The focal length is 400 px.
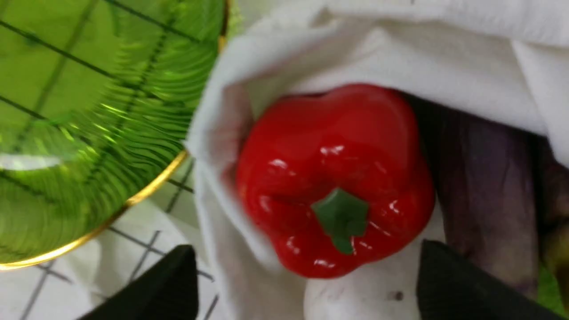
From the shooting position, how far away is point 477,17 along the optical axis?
152 mm

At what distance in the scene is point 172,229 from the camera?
23.6 cm

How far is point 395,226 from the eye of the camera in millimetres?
155

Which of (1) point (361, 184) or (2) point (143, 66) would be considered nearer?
(1) point (361, 184)

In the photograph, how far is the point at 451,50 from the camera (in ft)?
0.528

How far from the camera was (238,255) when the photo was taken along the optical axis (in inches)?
7.53

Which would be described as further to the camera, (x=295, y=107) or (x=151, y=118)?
(x=151, y=118)

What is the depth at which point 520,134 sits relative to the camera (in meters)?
0.162

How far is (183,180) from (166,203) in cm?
1.7

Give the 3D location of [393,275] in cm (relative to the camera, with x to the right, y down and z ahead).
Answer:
(4.9, 5.0, 18.1)

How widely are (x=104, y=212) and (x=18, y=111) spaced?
78 mm

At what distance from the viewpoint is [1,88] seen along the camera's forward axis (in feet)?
0.769

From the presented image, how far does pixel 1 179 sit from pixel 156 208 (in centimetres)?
9.1

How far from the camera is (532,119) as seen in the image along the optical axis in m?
0.156

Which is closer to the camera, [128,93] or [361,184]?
[361,184]

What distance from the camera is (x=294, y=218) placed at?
6.27 inches

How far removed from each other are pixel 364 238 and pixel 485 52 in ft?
0.292

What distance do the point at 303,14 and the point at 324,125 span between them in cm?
4.2

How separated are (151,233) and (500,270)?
0.178 metres

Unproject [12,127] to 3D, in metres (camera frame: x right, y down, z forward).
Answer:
(-0.158, -0.021, 0.234)

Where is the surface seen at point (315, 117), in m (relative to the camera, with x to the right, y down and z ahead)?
(0.012, -0.018, 0.156)
